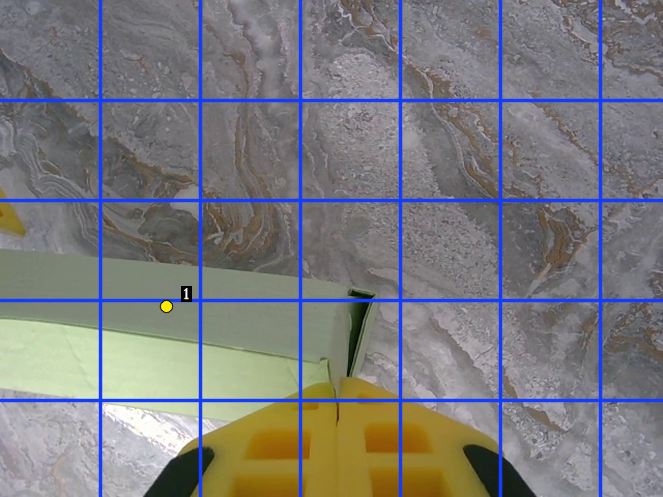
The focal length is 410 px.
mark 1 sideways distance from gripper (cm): 4.9 left
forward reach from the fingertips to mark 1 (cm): 3.0
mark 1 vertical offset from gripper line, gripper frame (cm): 0.7 up
